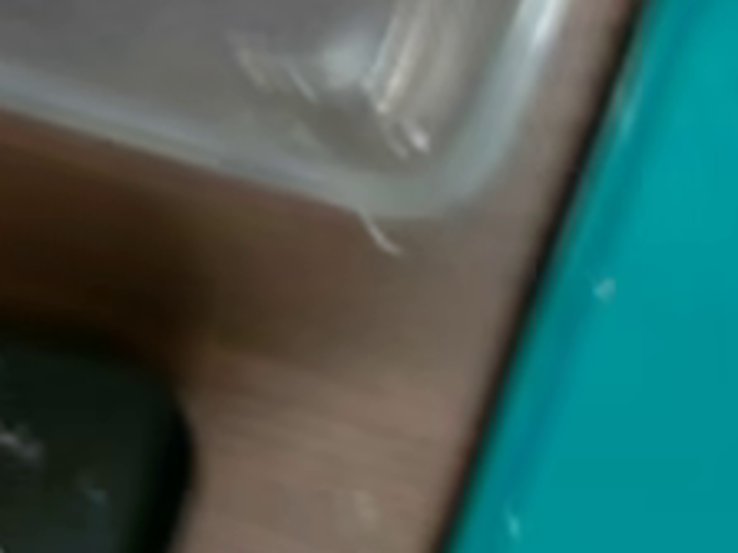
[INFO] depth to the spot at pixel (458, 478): 31.0 cm.
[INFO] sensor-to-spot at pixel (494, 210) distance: 29.9 cm.
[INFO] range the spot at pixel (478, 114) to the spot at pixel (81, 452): 13.2 cm.
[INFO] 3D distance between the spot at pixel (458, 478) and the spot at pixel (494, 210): 7.7 cm.
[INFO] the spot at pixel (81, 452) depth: 29.7 cm.
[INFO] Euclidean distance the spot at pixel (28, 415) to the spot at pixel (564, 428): 13.8 cm.
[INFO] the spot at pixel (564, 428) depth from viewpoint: 30.8 cm.
